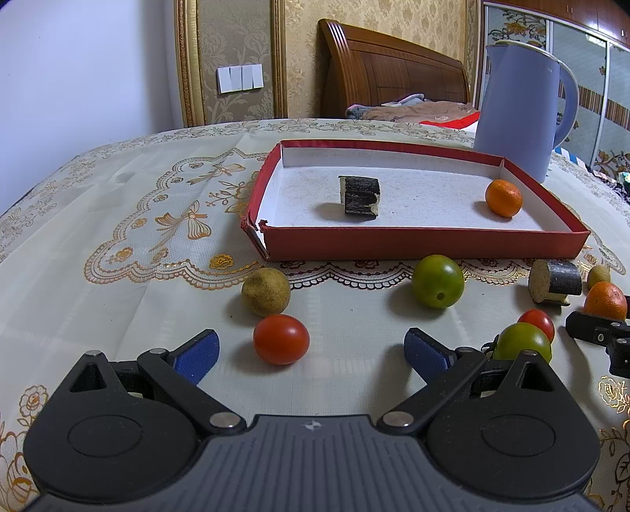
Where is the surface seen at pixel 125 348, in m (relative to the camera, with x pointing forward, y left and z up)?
(0.144, 0.113, -0.055)

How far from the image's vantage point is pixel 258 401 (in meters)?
0.129

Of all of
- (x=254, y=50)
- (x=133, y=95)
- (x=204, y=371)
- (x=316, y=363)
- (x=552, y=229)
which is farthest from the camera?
(x=254, y=50)

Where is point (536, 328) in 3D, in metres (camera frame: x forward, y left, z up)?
(0.124, -0.120, -0.039)

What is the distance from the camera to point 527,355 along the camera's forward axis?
0.259ft

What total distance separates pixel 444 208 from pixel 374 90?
1.222 m

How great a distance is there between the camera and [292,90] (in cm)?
106.4

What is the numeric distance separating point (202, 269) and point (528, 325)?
21.6 cm

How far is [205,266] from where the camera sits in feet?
0.690

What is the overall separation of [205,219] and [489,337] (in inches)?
9.76

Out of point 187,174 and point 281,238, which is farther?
point 187,174

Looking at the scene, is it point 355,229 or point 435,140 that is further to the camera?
point 435,140

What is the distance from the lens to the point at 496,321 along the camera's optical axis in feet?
0.548

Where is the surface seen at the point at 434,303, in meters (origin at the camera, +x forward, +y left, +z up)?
(0.170, -0.074, -0.029)

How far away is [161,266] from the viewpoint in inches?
8.03

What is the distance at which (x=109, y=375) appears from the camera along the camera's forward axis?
0.068m

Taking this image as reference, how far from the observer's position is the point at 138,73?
66.5 centimetres

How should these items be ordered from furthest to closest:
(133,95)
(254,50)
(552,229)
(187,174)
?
(254,50) → (133,95) → (187,174) → (552,229)

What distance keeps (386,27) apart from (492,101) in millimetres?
1366

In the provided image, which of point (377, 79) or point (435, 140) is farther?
point (377, 79)

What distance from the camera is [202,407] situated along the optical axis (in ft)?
0.206

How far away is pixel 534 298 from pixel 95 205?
18.70 inches

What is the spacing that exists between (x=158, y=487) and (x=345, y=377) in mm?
118
